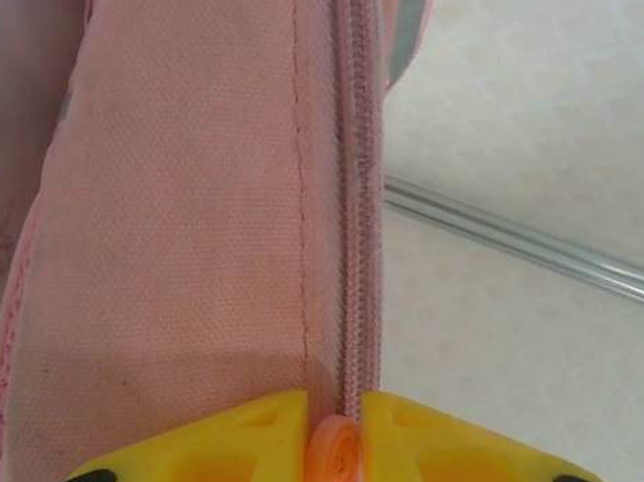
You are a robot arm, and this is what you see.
The estimated depth of the zipper at pixel x=361, y=200 from the camera is 100 millimetres.
The estimated depth of the spot at pixel x=486, y=235 from the camera is 727 millimetres.
The estimated depth of the spot at pixel x=440, y=303 from the camera is 713 millimetres.
The estimated depth of the spot at pixel x=122, y=429 from the camera is 88 millimetres.
